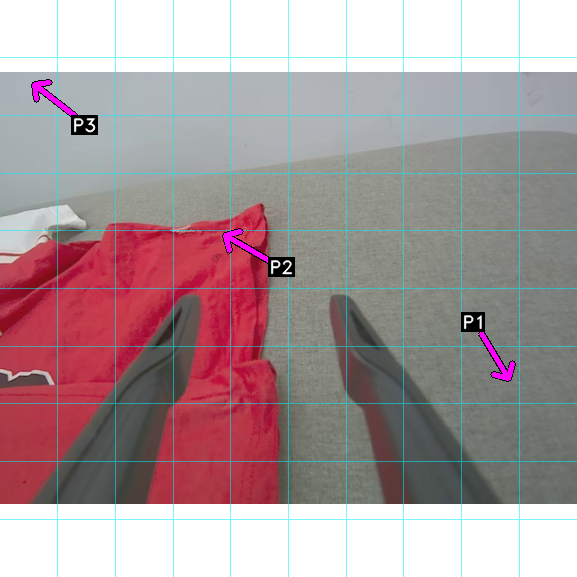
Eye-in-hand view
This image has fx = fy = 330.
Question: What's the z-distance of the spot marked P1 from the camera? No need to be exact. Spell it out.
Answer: One hundred eighty millimetres.

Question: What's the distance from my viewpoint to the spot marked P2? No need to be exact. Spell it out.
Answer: Two hundred eighty-one millimetres.

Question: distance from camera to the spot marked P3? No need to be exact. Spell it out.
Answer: Four hundred sixty-one millimetres.

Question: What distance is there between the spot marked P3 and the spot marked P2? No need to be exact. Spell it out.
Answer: Four hundred sixty-six millimetres.

